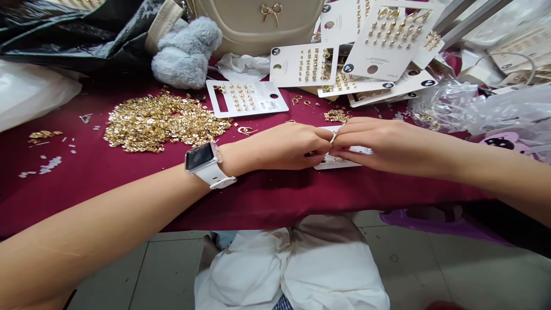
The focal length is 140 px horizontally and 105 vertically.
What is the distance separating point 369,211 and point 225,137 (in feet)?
3.717

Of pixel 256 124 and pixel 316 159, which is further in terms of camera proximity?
pixel 256 124

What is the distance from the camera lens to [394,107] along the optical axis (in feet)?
0.861

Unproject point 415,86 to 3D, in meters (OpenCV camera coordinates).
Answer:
(0.199, -0.131, 0.197)

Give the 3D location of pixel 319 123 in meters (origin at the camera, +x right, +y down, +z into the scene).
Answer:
(0.066, -0.068, 0.221)

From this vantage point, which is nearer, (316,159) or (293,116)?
(316,159)

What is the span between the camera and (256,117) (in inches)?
8.03

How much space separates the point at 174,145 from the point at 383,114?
0.344 meters

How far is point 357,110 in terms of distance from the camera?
0.800ft

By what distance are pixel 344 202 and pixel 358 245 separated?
0.193 metres

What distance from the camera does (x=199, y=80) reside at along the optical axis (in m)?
0.186

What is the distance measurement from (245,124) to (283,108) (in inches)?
2.63

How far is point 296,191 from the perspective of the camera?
16.8 cm

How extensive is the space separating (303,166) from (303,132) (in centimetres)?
5.2

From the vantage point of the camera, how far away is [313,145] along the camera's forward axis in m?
0.127

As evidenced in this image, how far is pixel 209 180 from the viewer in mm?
112

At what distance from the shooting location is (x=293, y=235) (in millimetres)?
289

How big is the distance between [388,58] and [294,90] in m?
0.139

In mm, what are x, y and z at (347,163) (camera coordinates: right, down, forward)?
(94, 16, 187)

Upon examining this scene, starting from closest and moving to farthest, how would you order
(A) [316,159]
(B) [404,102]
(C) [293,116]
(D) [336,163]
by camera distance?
(A) [316,159], (D) [336,163], (C) [293,116], (B) [404,102]

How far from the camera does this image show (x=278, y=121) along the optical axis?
20.6 centimetres

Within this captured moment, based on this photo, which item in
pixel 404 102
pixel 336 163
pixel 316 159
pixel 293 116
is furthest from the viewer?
pixel 404 102
